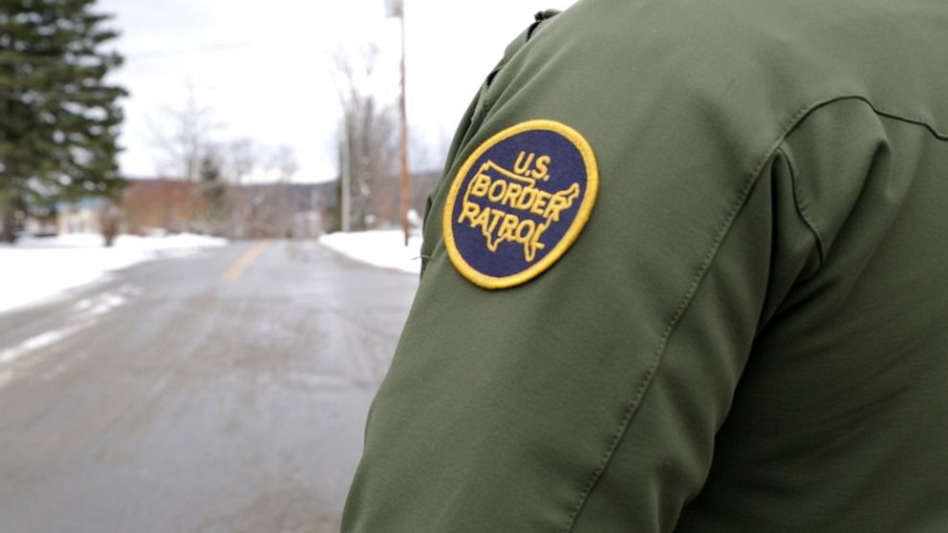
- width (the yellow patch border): 9.3 cm
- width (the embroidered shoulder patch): 9.3 cm
